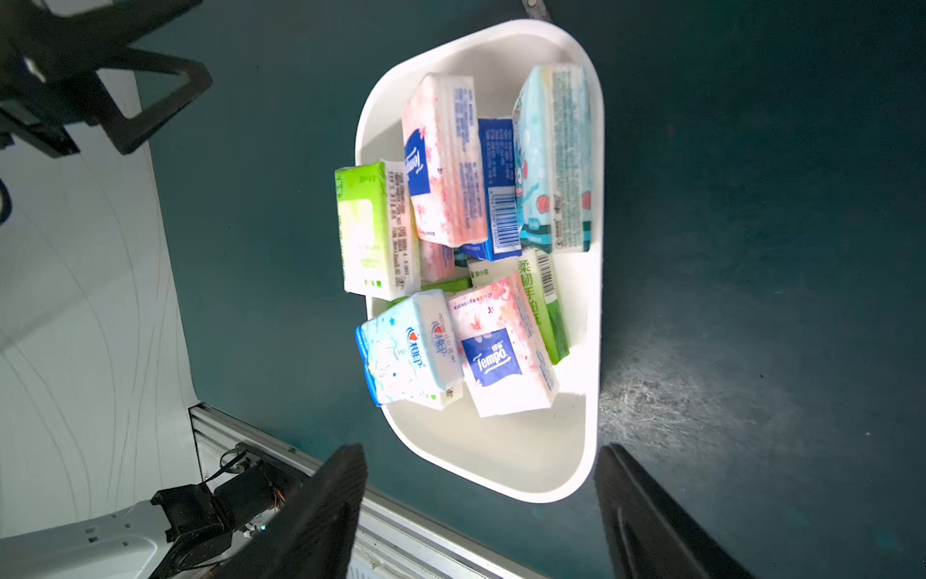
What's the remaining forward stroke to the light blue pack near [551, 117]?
Roughly 3.7 inches ahead of the tips.
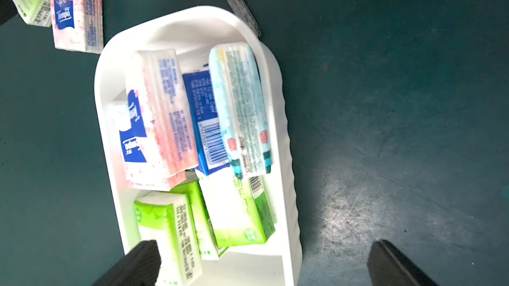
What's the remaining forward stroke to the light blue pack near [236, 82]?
Roughly 2.8 inches ahead of the tips.
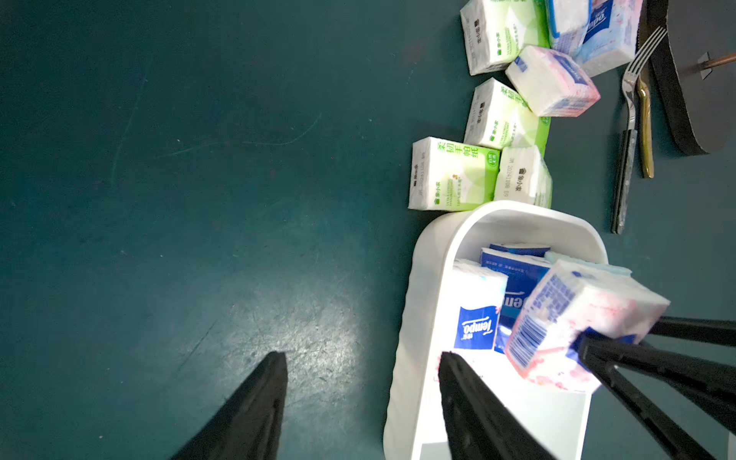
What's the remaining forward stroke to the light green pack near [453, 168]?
Roughly 5.4 inches ahead of the tips.
